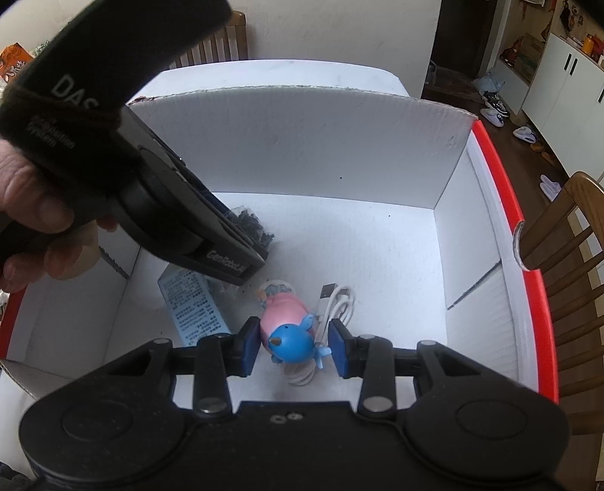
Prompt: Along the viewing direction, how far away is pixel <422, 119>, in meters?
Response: 0.179 meters

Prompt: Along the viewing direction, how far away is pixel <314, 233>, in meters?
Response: 0.246 meters

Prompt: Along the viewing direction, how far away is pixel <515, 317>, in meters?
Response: 0.113 meters

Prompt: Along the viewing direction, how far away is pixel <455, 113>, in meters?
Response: 0.166 meters

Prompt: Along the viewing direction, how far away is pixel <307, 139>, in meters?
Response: 0.214 meters

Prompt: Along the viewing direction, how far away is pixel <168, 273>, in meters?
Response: 0.190 meters

